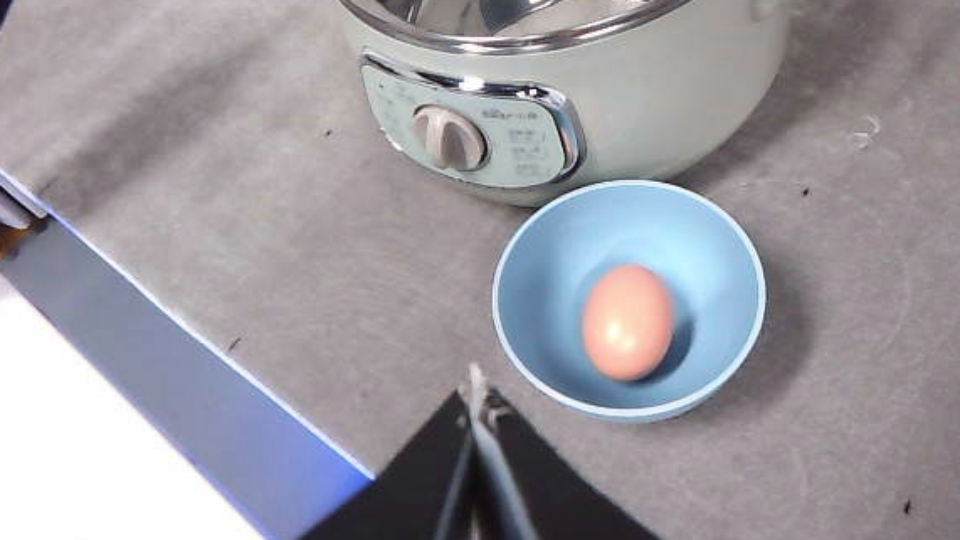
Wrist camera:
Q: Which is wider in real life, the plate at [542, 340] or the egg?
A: plate
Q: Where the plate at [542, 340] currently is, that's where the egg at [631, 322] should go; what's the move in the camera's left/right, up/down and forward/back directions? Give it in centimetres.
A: left: 3.9 / down: 1.1 / forward: 2.2
